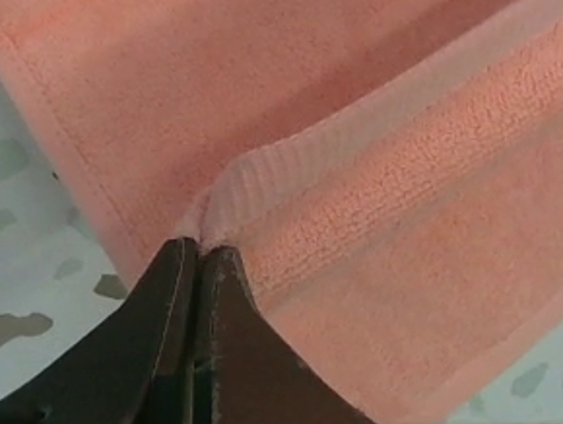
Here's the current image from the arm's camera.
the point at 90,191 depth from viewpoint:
195 mm
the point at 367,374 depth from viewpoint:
259 mm
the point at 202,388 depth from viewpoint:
83 mm
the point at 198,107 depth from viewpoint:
199 mm
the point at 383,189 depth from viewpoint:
154 mm
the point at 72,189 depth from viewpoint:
195 mm
